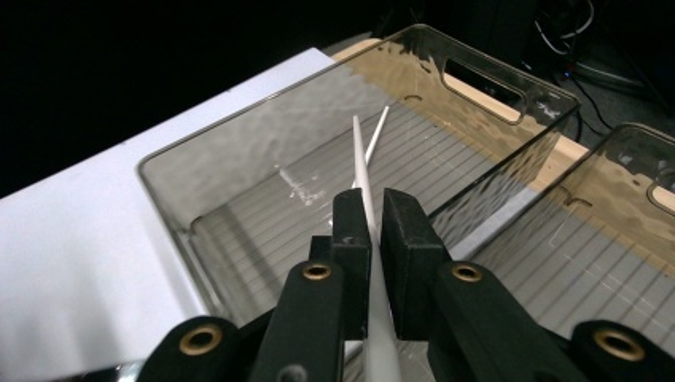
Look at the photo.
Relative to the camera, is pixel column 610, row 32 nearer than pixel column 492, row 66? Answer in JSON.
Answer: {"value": false}
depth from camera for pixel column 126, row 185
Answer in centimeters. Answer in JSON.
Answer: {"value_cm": 32.2}
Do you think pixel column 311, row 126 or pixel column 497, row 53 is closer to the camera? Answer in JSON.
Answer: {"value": "pixel column 311, row 126"}
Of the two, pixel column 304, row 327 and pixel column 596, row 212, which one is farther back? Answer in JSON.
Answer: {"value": "pixel column 596, row 212"}
